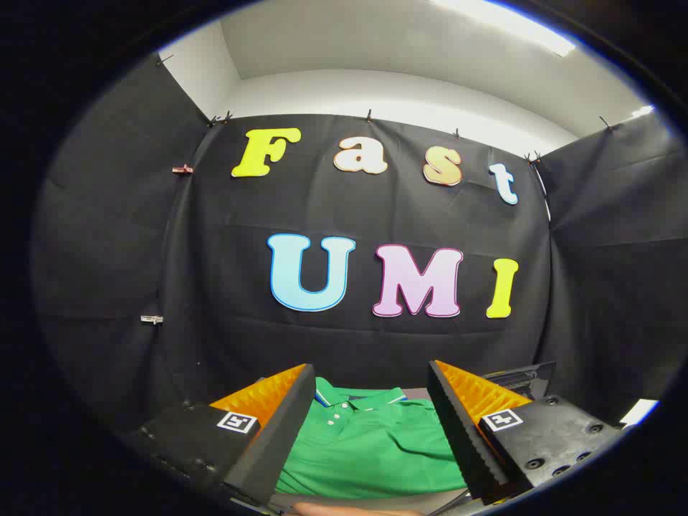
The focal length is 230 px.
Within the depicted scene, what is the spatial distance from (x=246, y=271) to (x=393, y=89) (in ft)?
4.760

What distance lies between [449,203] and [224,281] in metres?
1.015

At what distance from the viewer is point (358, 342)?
81.2 centimetres

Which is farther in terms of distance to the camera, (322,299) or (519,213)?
(519,213)

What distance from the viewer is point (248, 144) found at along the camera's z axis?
90.7cm

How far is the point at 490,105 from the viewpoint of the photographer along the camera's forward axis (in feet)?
3.447

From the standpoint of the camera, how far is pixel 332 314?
2.703 feet

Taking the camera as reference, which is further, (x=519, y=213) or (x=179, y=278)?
(x=519, y=213)

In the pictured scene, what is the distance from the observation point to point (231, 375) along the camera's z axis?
2.505ft

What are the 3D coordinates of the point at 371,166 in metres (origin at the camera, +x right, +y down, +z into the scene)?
(0.109, -0.454, 0.923)

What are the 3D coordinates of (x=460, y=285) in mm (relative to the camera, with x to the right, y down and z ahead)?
(478, 131, 863)

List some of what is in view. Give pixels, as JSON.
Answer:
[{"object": "green polo shirt", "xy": [368, 448]}, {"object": "collar", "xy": [357, 396]}, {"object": "bright strip light", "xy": [511, 25]}]

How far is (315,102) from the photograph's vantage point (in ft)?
3.273

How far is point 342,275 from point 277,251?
0.264m

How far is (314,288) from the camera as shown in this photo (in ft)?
2.736

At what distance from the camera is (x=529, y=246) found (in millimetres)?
919

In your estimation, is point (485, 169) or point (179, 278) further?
point (485, 169)

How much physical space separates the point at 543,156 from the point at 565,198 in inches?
16.73
